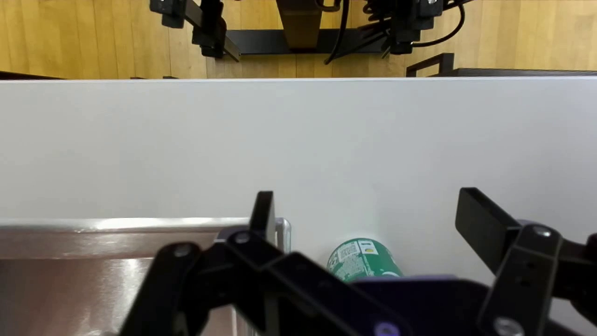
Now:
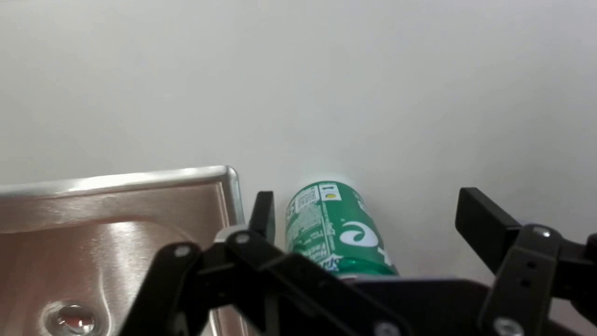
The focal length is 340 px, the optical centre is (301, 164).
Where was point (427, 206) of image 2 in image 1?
[448, 267]
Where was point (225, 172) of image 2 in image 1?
[281, 223]
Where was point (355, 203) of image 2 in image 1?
[389, 258]
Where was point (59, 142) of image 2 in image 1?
[154, 188]
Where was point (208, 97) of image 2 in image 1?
[276, 163]
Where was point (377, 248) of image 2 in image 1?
hidden
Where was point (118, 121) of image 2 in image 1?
[203, 175]
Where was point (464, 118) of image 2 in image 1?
hidden
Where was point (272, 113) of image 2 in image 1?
[324, 178]
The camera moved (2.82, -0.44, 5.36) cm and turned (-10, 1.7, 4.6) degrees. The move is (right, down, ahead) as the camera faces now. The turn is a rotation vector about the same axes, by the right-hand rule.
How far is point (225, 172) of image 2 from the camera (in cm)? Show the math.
Match in image 1: (281, 223)
Lens distortion: small
Corrected for the turn = (281, 223) rotated by (10, -1.7, -4.6) degrees = (274, 165)
Disparity in x = 274 - 225 = 49 px
Pixels from centre = 274 - 301 = -27 px
Depth = (focal length × move right - pixels from centre × move ahead) / disparity = (340 × 2.82 - (-27) × 5.36) / 49 = (958.8 - (-144.72)) / 49 = 1103.52 / 49 = 22.5 cm
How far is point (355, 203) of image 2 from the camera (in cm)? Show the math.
Match in image 1: (389, 258)
Lens distortion: small
Corrected for the turn = (389, 258) rotated by (10, -1.7, -4.6) degrees = (380, 189)
Disparity in x = 380 - 355 = 25 px
Pixels from centre = 380 - 301 = 79 px
Depth = (focal length × move right - pixels from centre × move ahead) / disparity = (340 × 2.82 - 79 × 5.36) / 25 = (958.8 - 423.44) / 25 = 535.36 / 25 = 21.4 cm
